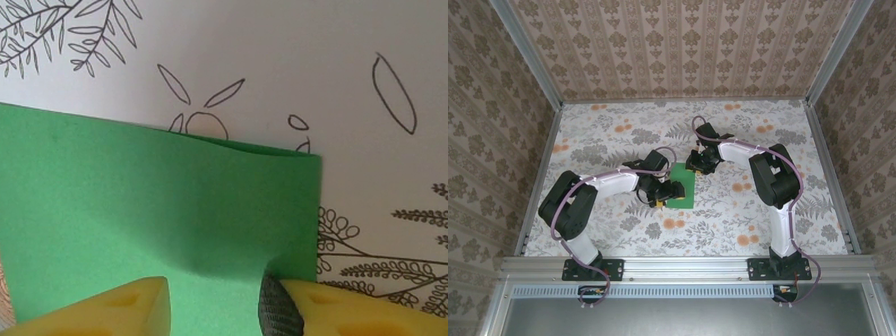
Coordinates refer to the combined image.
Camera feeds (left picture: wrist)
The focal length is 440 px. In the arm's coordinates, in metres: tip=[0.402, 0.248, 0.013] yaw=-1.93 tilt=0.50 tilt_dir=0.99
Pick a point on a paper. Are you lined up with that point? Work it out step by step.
Paper: pixel (139, 195)
Spot straight below the gripper: (231, 288)
Offset right in the picture ≈ -0.022 m
Offset up in the picture ≈ 0.018 m
Picture right, in the arm's axes = (cos(yaw), sin(yaw)) = (cos(-1.93), sin(-1.93)) = (-0.352, -0.936)
Picture up, in the arm's axes = (-sin(yaw), cos(yaw)) = (0.936, -0.352)
Move = offset right × picture right + offset up × picture up = -0.022 × (-0.352, -0.936) + 0.018 × (0.936, -0.352) = (0.025, 0.014) m
Target = tip + move = (0.402, 0.248) + (0.025, 0.014) = (0.427, 0.262) m
Length of the move = √(0.025² + 0.014²) = 0.029 m
Lined up (within 0.02 m)? 0.029 ≥ 0.02, so no
